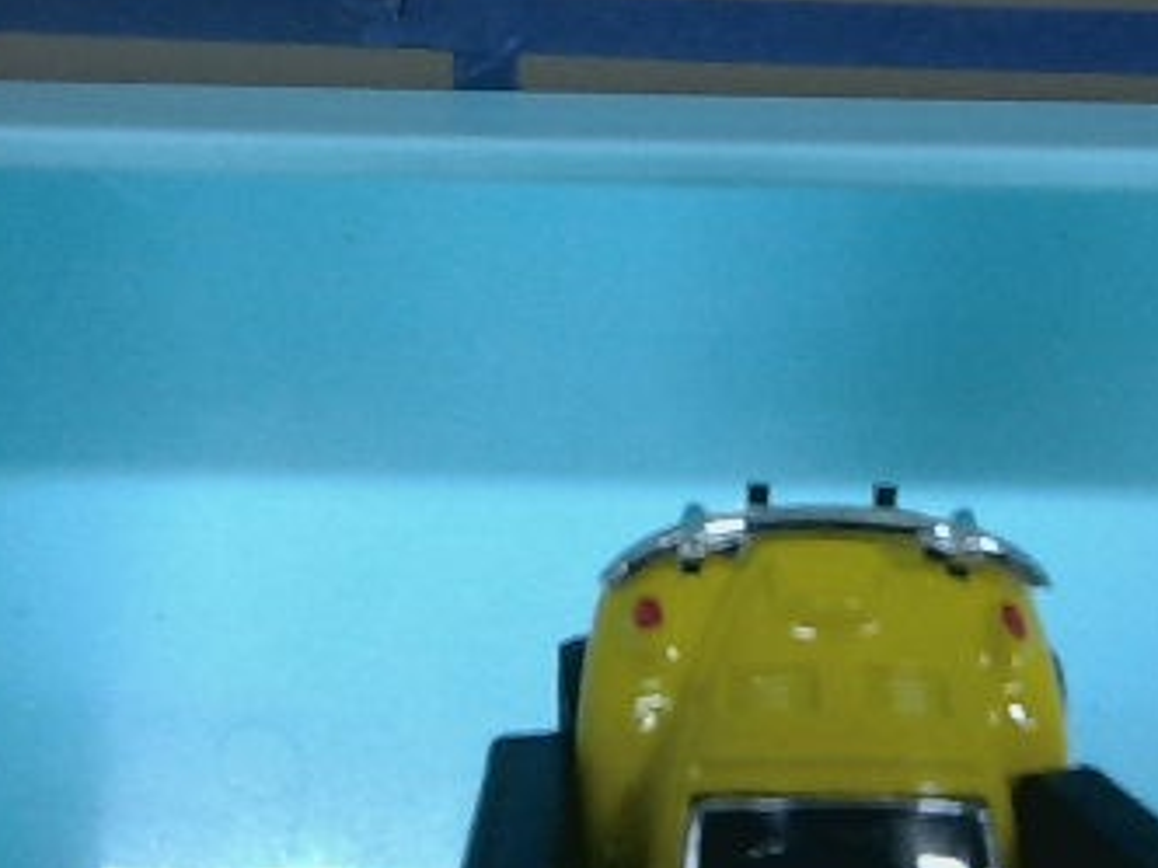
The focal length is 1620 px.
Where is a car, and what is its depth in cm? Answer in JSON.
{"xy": [824, 838], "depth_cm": 13.3}
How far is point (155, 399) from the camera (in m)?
0.250
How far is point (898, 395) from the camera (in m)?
0.250
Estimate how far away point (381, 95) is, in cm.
22.5
